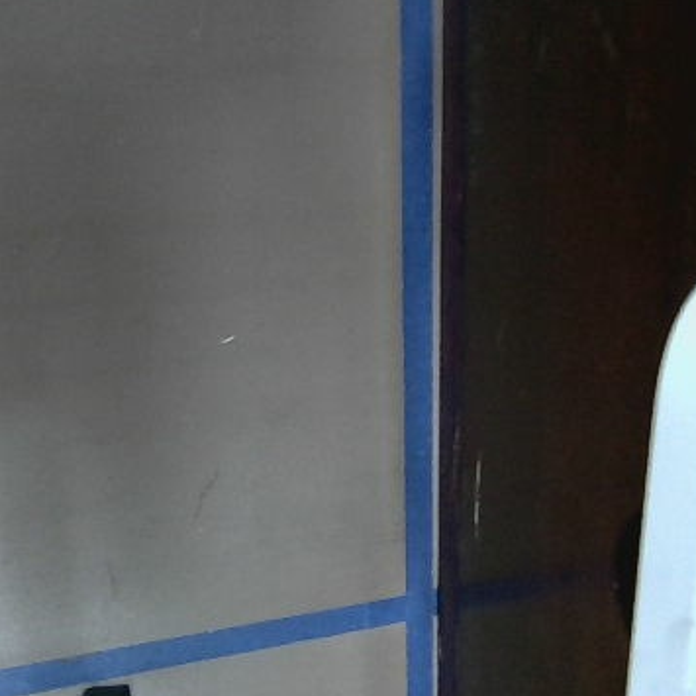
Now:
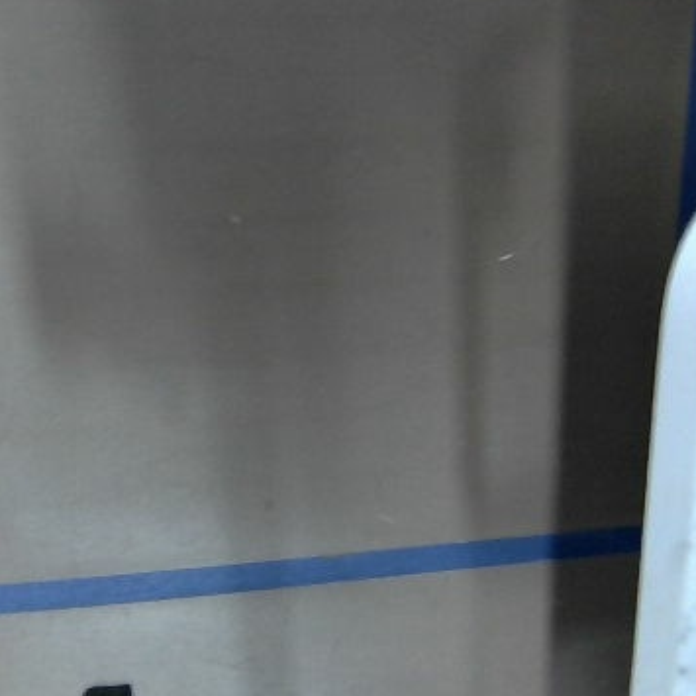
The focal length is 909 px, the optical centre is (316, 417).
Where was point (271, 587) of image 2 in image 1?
[7, 694]
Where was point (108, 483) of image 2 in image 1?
out of view
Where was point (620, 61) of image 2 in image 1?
[334, 134]
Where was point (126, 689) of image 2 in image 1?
on the gripper
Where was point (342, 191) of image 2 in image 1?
[46, 273]
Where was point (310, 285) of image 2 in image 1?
[20, 373]
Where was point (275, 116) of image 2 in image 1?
out of view
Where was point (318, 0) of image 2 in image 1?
[0, 76]
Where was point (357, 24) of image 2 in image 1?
[47, 100]
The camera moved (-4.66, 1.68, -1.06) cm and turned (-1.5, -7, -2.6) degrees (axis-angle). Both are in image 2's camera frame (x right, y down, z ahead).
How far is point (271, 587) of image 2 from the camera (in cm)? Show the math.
Match in image 1: (7, 694)
Lens distortion: small
With the camera's turn undone = (7, 694) rotated by (1.5, 7, 2.6) degrees = (117, 648)
Shift in x = 117 − 271 = -154 px
Pixels from centre = 117 − 316 = -199 px
Depth = (focal length × move right − pixels from centre × move ahead) / shift = (909 × (-4.66) − (-199) × (-1.06)) / (-154) = (-4235.94 − 210.94) / (-154) = -4446.88 / (-154) = 28.9 cm
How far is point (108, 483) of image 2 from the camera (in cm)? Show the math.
Match in image 1: out of view, so can't triangulate
Depth by eye ≈ 27.1 cm
